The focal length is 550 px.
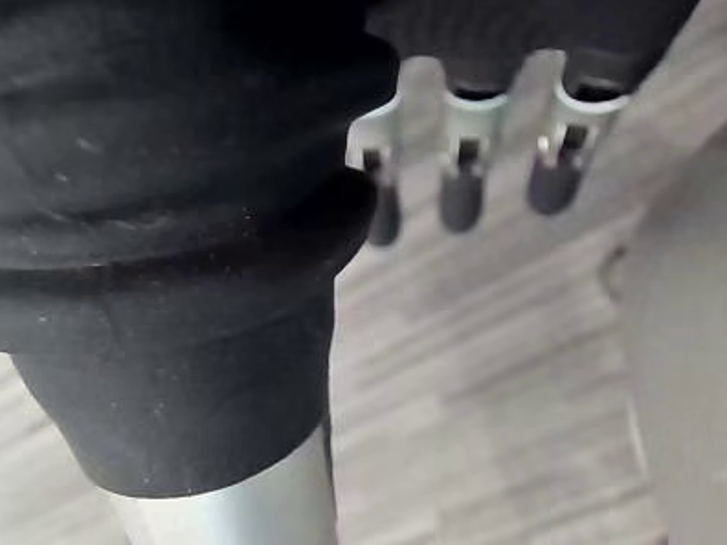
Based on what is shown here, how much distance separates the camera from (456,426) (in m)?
0.53

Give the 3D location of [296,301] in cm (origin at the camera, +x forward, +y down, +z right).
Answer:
(6.5, 0.3, -0.8)

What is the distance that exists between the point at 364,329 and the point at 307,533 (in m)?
0.51

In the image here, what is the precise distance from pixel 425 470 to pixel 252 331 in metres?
0.52

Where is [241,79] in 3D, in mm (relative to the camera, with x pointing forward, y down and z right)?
(53, -18, -11)

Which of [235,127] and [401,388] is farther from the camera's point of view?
[401,388]

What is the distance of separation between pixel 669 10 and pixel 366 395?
1.710ft

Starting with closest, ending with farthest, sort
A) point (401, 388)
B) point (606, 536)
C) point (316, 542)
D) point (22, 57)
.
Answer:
point (22, 57) → point (316, 542) → point (606, 536) → point (401, 388)

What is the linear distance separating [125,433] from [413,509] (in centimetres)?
52.8

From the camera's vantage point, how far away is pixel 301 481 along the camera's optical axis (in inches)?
3.08

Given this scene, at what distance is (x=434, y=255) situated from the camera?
22.21 inches

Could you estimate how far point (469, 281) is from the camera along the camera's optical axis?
546 millimetres

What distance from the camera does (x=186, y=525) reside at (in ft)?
0.23

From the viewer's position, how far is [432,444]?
21.28 inches

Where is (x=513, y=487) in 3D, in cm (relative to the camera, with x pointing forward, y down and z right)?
(50.2, 20.4, 14.2)

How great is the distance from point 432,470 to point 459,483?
0.099 feet

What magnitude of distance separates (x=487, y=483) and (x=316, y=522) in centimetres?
47.7

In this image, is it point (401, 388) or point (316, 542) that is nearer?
point (316, 542)

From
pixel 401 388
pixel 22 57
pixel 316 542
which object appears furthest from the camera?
pixel 401 388

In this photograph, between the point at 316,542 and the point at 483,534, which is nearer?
the point at 316,542

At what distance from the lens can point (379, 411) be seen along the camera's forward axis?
1.864 ft

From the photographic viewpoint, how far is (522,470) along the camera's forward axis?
500mm

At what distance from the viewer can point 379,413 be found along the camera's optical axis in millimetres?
568
